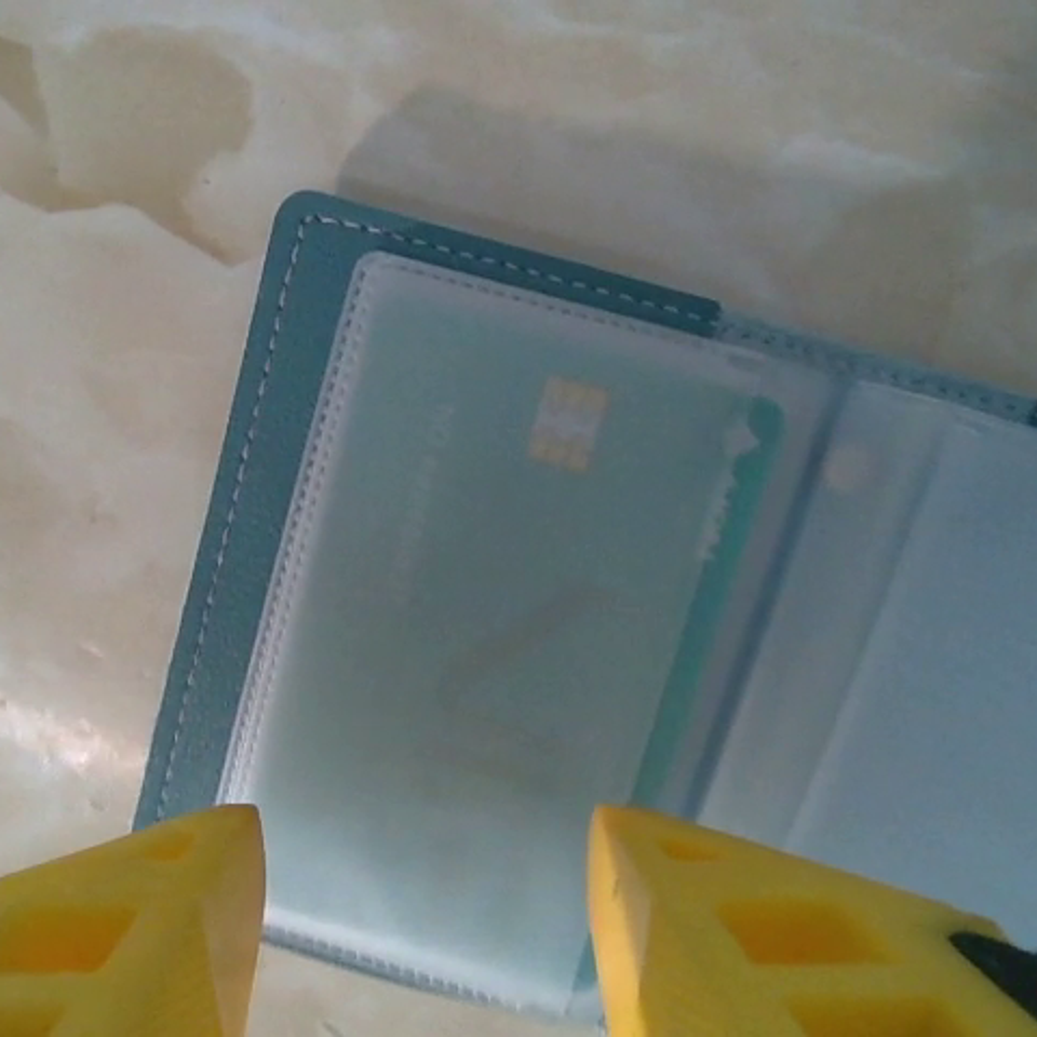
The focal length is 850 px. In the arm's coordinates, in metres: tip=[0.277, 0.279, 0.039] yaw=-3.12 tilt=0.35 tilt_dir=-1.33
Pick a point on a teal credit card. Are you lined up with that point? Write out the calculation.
Teal credit card: pixel (534, 627)
Spot straight below the gripper: (438, 771)
Gap right in the image ≈ 0.012 m
Gap up in the image ≈ 0.020 m
Image right, in the arm's axes = (cos(yaw), sin(yaw)) = (cos(-3.12), sin(-3.12)) = (-1.000, -0.022)
Image up, in the arm's axes = (-sin(yaw), cos(yaw)) = (0.022, -1.000)
Move = gap right · image right + gap up · image up = 0.012 · (-1.000, -0.022) + 0.020 · (0.022, -1.000) = (-0.012, -0.020) m
Target = tip + move = (0.277, 0.279) + (-0.012, -0.020) = (0.265, 0.259) m
Distance to move = √((-0.012)² + (-0.020)²) = 0.023 m
Lined up (within 0.02 m)? 0.023 ≥ 0.02, so no
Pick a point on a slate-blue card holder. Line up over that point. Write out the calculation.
Slate-blue card holder: pixel (232, 562)
Spot straight below the gripper: (438, 771)
Gap right in the image ≈ -0.028 m
Gap up in the image ≈ 0.028 m
Image right, in the arm's axes = (cos(yaw), sin(yaw)) = (cos(-3.12), sin(-3.12)) = (-1.000, -0.022)
Image up, in the arm's axes = (-sin(yaw), cos(yaw)) = (0.022, -1.000)
Move = gap right · image right + gap up · image up = -0.028 · (-1.000, -0.022) + 0.028 · (0.022, -1.000) = (0.029, -0.027) m
Target = tip + move = (0.277, 0.279) + (0.029, -0.027) = (0.306, 0.252) m
Distance to move = √(0.029² + (-0.027)²) = 0.040 m
Lined up to begin with (within 0.02 m)? 0.040 ≥ 0.02, so no
